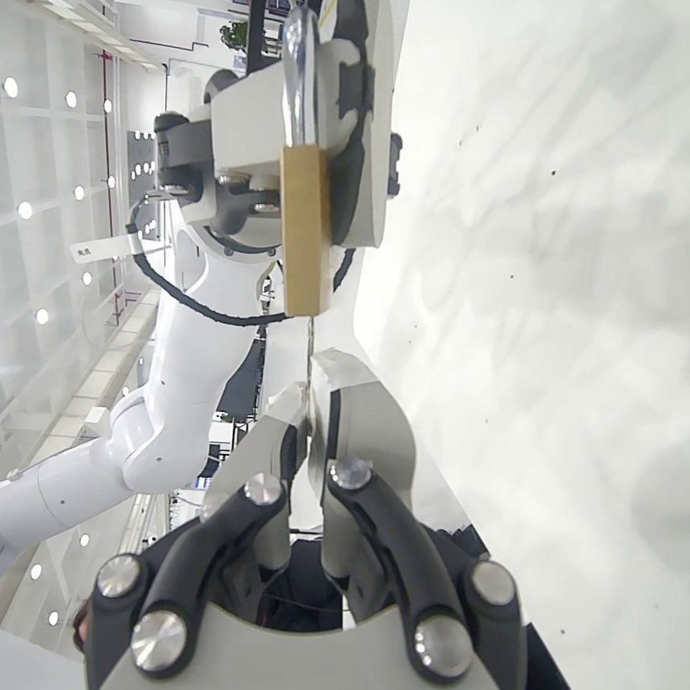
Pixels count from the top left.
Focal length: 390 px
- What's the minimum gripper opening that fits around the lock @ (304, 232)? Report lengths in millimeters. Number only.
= 10
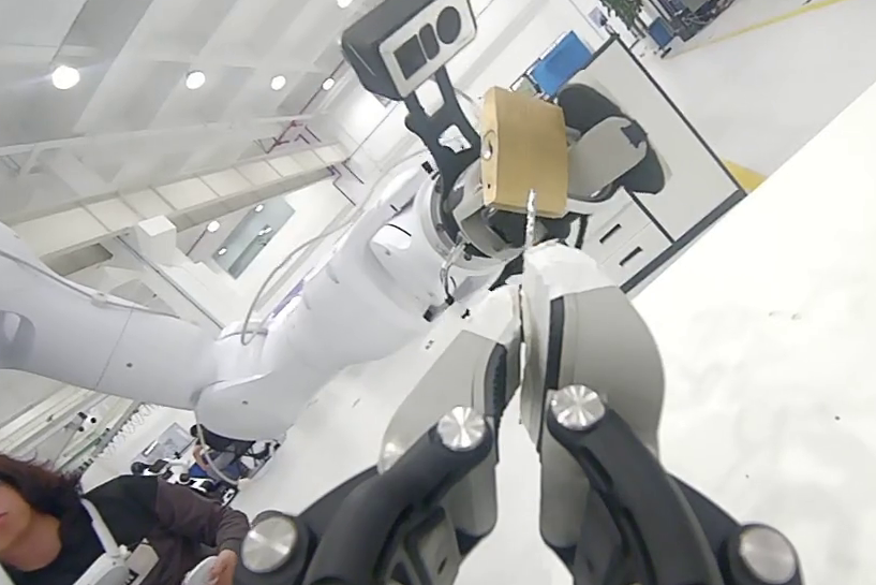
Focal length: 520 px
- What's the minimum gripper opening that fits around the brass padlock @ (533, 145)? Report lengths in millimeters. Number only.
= 43
